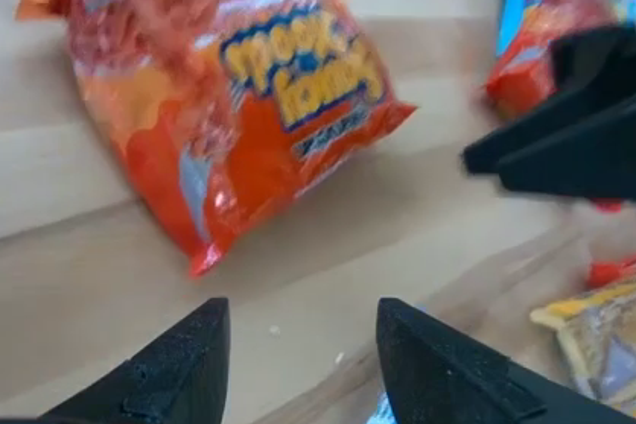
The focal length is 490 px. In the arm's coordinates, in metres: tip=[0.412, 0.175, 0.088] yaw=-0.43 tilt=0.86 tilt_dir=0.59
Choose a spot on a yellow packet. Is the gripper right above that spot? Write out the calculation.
Yellow packet: pixel (629, 319)
Where the gripper would land: (162, 356)
Gap right in the picture: about 0.261 m
Gap up in the picture: about 0.031 m
Picture right, in the arm's axes = (cos(yaw), sin(yaw)) = (cos(-0.43), sin(-0.43)) = (0.909, -0.417)
Picture up, in the arm's axes = (-sin(yaw), cos(yaw)) = (0.417, 0.909)
Move = gap right * picture right + gap up * picture up = 0.261 * (0.909, -0.417) + 0.031 * (0.417, 0.909) = (0.250, -0.081) m
Target = tip + move = (0.412, 0.175) + (0.250, -0.081) = (0.662, 0.094) m
Distance to move = sqrt(0.250^2 + (-0.081)^2) = 0.263 m
Lined up (within 0.02 m)? 0.263 >= 0.02, so no
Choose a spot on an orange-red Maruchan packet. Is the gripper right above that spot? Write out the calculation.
Orange-red Maruchan packet: pixel (236, 90)
Where the gripper would land: (162, 356)
Gap right in the picture: about 0.008 m
Gap up in the picture: about 0.094 m
Picture right, in the arm's axes = (cos(yaw), sin(yaw)) = (cos(-0.43), sin(-0.43)) = (0.909, -0.417)
Picture up, in the arm's axes = (-sin(yaw), cos(yaw)) = (0.417, 0.909)
Move = gap right * picture right + gap up * picture up = 0.008 * (0.909, -0.417) + 0.094 * (0.417, 0.909) = (0.046, 0.082) m
Target = tip + move = (0.412, 0.175) + (0.046, 0.082) = (0.458, 0.257) m
Distance to move = sqrt(0.046^2 + 0.082^2) = 0.094 m
Lined up (within 0.02 m)? 0.094 >= 0.02, so no
